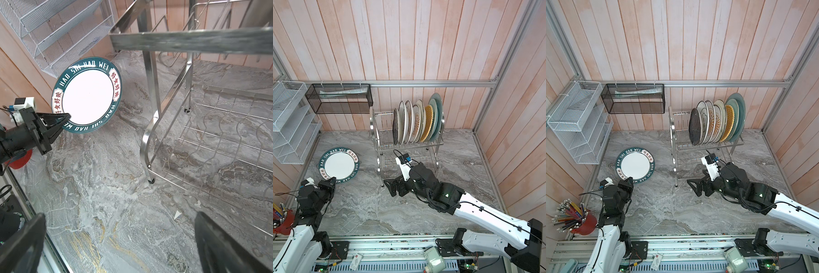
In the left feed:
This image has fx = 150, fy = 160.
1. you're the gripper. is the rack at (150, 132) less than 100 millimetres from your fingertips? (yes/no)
No
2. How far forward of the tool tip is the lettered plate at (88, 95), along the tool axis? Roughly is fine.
34 centimetres
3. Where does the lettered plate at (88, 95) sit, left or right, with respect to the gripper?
Left
